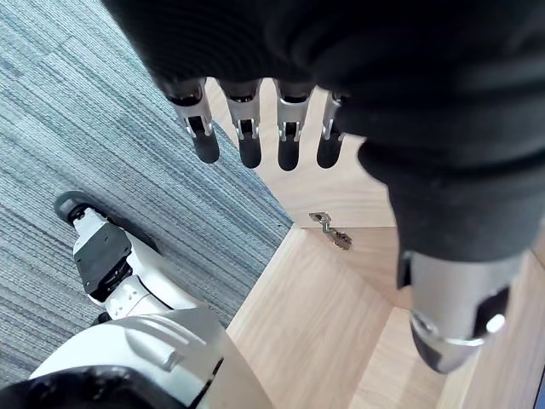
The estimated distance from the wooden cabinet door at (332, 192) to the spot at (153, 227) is 364 millimeters.
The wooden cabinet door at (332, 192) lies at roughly 419 millimeters from the camera.
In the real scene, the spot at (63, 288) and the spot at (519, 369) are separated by 642 millimeters, point to point.
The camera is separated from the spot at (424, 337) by 67 millimeters.
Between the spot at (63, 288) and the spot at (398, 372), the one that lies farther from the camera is the spot at (398, 372).
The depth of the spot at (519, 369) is 237 millimeters.
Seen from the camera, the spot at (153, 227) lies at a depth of 526 millimeters.
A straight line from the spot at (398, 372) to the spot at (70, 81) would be 901 millimeters long.
